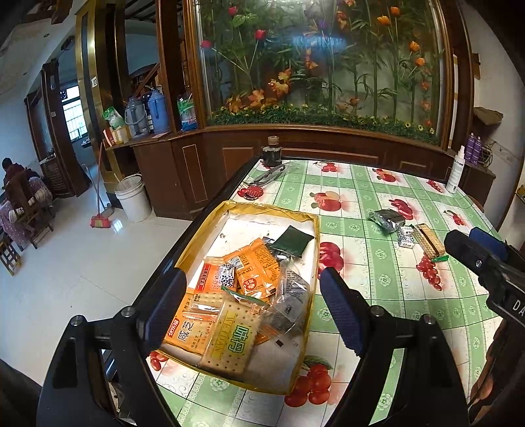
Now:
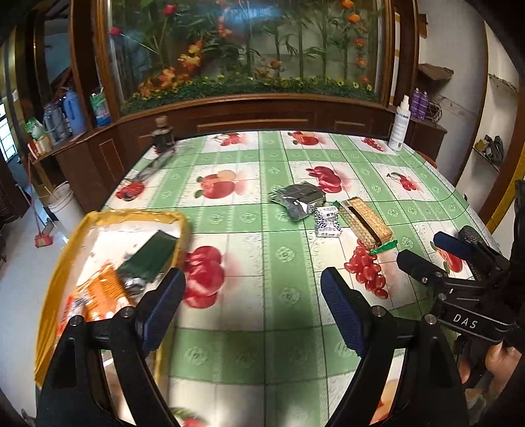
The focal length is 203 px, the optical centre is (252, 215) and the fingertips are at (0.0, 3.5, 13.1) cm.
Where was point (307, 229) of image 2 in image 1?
[393, 240]
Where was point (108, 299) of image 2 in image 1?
[261, 267]
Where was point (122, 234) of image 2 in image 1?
[253, 224]
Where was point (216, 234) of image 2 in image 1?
[334, 235]
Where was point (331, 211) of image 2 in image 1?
[409, 230]
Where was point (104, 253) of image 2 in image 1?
[234, 236]
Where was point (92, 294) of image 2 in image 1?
[244, 261]
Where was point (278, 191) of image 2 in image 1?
[375, 211]
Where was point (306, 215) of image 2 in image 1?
[393, 231]
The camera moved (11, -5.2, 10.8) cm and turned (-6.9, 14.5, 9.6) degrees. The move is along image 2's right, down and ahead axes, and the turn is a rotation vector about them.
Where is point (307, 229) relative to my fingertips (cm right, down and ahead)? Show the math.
Match in image 1: (393, 240)
Lens distortion: large, but it has little effect on this depth
Without the rotation = (393, 240) rotated by (6.9, -14.5, -9.6) degrees = (327, 197)
Disparity in y = 197 - 229 = -32 px
Pixels from centre = 197 - 215 = -18 px
Depth = (focal length · move down - pixels from centre · move ahead) / disparity = (203 · (-5.2) - (-18) · 10.8) / (-32) = (-1055.6 - (-194.4)) / (-32) = -861.2 / (-32) = 26.9 cm
Right of the camera ≈ 7.6 cm
Down from the camera ≈ 1.9 cm
From the fingertips = (right, down, depth) - fingertips = (7.6, 1.9, 26.9) - (0.0, 3.5, 13.1) = (7.6, -1.6, 13.8) cm
Would closing now pinch that exact spot? no
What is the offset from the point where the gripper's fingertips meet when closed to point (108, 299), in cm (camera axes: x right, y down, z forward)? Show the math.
Match in image 1: (261, 267)
Lens distortion: too large to triangulate
Depth by eye ≈ 16.4 cm
Right of the camera ≈ -15.6 cm
Down from the camera ≈ 9.1 cm
From the fingertips = (right, down, depth) - fingertips = (-15.6, 9.1, 16.4) - (0.0, 3.5, 13.1) = (-15.6, 5.6, 3.3) cm
Would closing now pinch that exact spot? no
